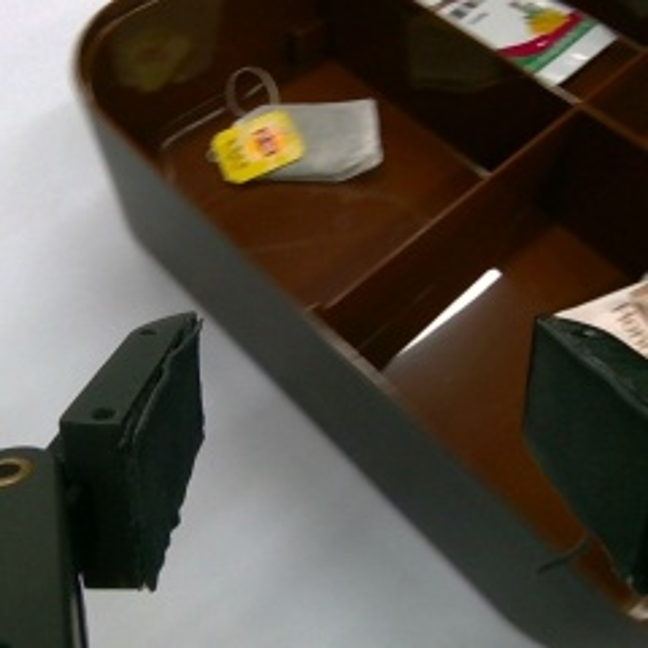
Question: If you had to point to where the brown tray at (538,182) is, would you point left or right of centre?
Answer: right

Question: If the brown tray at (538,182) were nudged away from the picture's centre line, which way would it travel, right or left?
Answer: right

